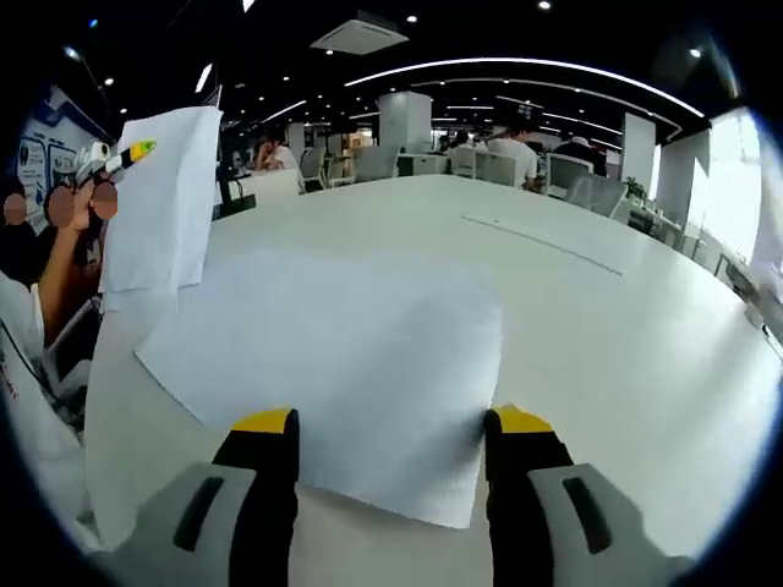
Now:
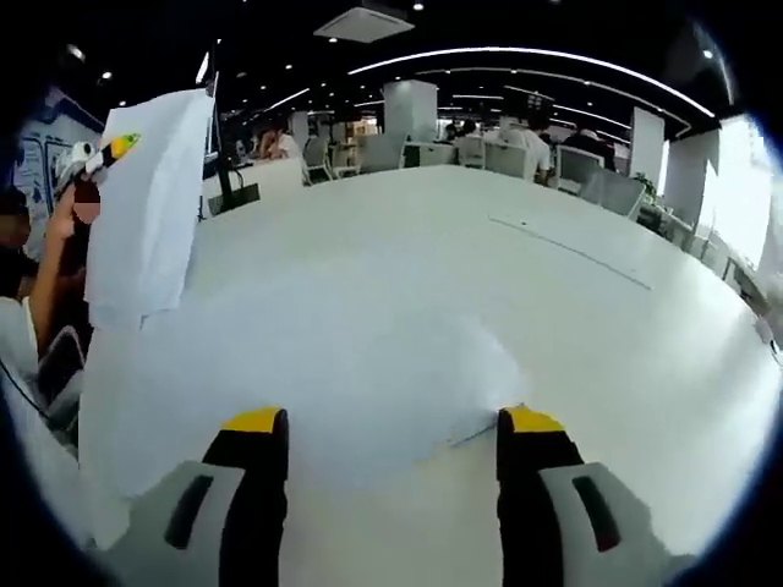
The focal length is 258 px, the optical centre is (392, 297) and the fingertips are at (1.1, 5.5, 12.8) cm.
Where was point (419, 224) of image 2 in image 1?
[408, 227]
